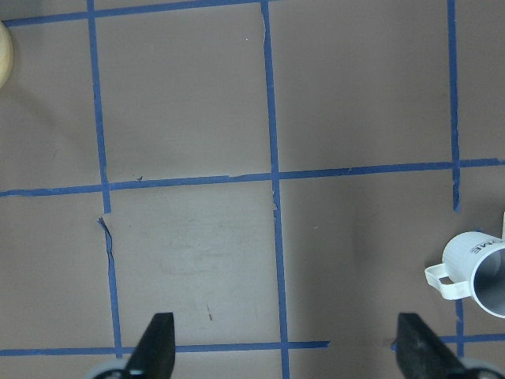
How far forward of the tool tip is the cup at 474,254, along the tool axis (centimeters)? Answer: Roughly 26.1 cm
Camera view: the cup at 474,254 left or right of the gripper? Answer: Right
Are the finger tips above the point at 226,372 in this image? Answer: Yes
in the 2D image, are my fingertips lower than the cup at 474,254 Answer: Yes
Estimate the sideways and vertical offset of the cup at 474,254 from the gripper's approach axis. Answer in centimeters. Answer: Right: 24.0 cm / down: 4.6 cm
